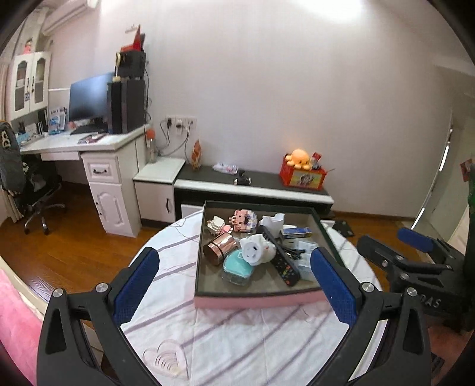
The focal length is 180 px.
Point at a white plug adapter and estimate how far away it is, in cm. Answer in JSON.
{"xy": [255, 248], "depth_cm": 30.3}
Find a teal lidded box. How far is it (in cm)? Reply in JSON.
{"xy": [239, 265], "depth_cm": 30.5}
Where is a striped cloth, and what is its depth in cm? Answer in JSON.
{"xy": [237, 341], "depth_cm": 21.3}
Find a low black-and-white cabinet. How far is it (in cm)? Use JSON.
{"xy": [252, 190], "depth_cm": 125.0}
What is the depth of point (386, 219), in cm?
189.4
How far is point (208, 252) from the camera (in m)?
0.332
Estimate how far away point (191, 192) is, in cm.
121.5
